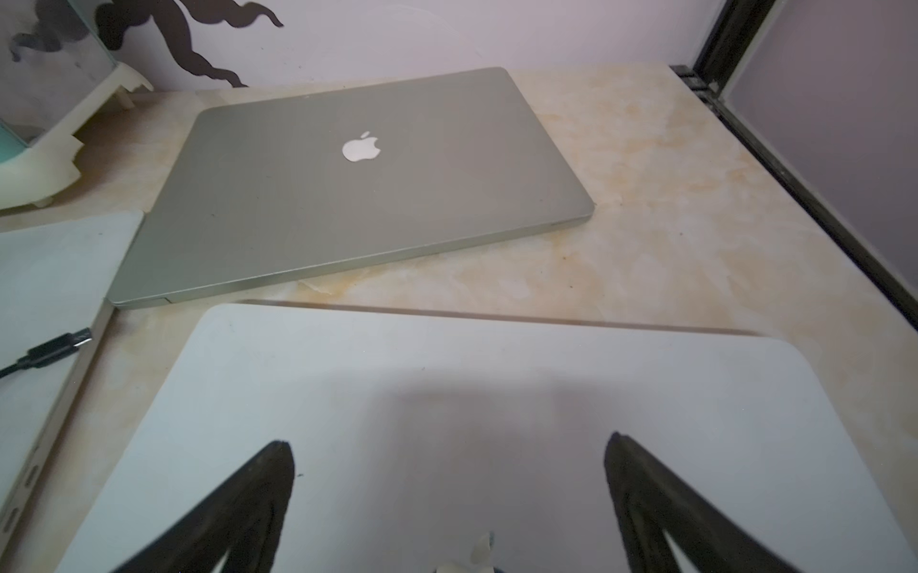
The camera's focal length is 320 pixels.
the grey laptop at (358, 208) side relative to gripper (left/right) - Left
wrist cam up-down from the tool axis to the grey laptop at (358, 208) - Up 27 millimeters
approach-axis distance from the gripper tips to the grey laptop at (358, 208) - 162 millimeters
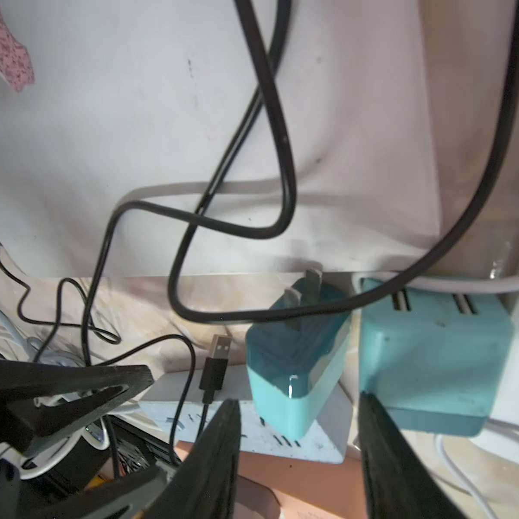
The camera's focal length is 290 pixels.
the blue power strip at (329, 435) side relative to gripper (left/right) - Right
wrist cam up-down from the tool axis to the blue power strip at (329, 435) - Down 47 millimeters
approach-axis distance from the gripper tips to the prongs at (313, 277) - 29 millimeters
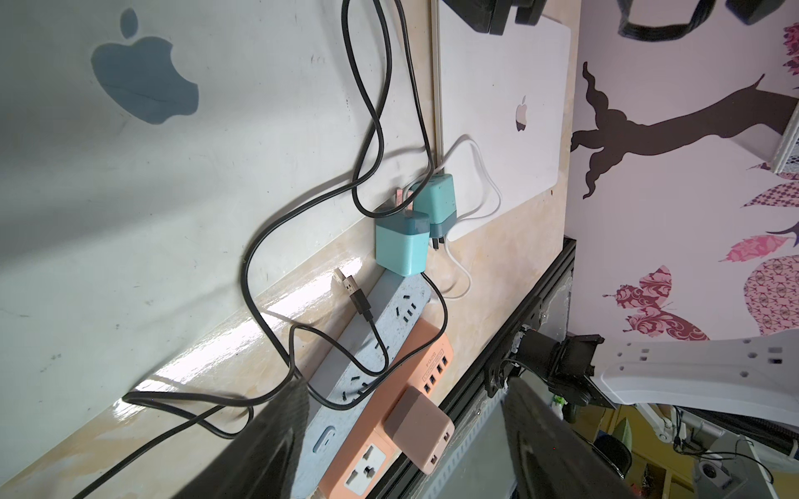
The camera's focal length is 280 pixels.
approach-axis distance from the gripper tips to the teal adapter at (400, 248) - 127 millimeters
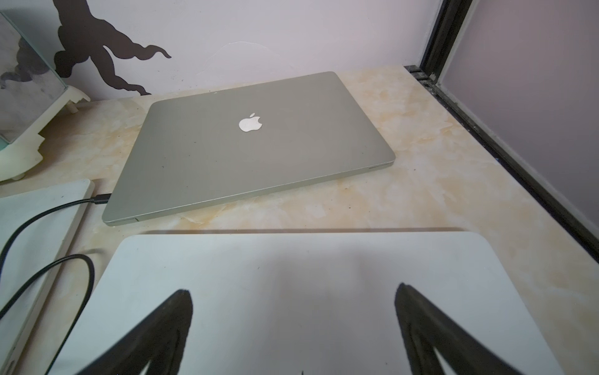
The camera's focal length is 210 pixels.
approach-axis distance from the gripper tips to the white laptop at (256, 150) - 177 millimeters
